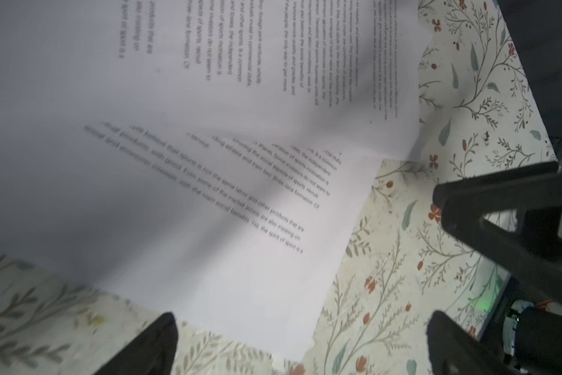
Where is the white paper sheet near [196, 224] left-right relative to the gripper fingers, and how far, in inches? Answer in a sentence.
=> The side offset from the fingertips to the white paper sheet near [196, 224] works out to 2.4 inches left.
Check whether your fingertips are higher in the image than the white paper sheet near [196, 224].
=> No.
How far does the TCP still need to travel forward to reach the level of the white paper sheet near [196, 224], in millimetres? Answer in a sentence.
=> Along the gripper's pointing direction, the white paper sheet near [196, 224] lies ahead of the fingertips by 64 millimetres.
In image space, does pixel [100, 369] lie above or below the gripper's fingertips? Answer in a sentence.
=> Pixel [100, 369] appears below the gripper's fingertips in the picture.
